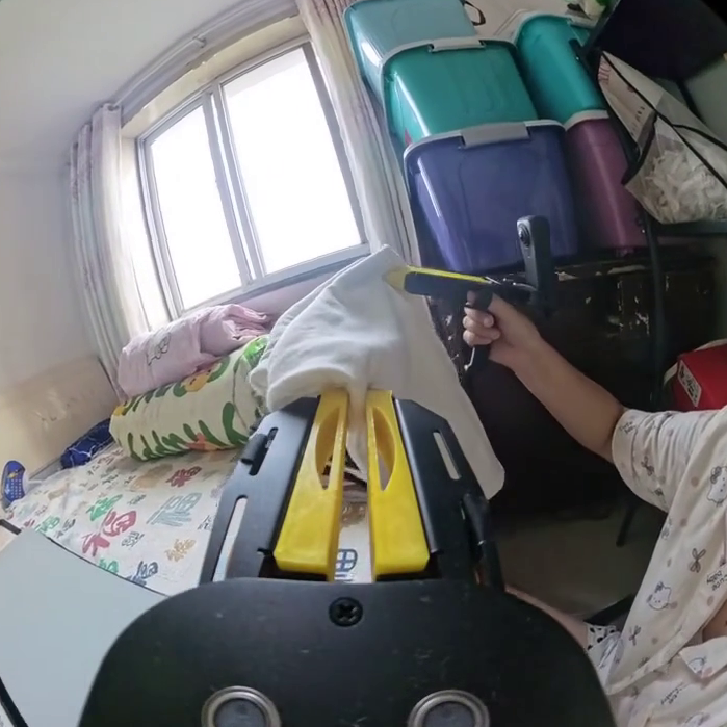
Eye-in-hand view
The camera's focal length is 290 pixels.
Tell which is farther away: pixel (172, 446) or pixel (383, 569).
Answer:
Pixel (172, 446)
Estimate the extra distance from the camera to pixel (334, 156) compared with pixel (271, 529). I need it in centimetres. Roughly is fine. Say it as you would aloud.
Answer:
One hundred forty centimetres
From this vantage point, how far off is pixel (255, 228), in centimetres? Roughly is fine. Say it as you would aloud.
Answer:
One hundred sixty-eight centimetres
Compare the depth of pixel (181, 276) and pixel (187, 447). Which is farther?
Answer:
Pixel (181, 276)
Compute the norm of the vector from pixel (271, 529) to pixel (181, 276). I need it in centimetres. Roughly is fine. Say it as you would aloud.
Answer:
Two hundred forty-two centimetres
Tell me the distance between pixel (255, 228) and pixel (187, 447). I need it in centimetres. Roughly is fine. Say it as you would aloud.
Answer:
One hundred thirty-seven centimetres
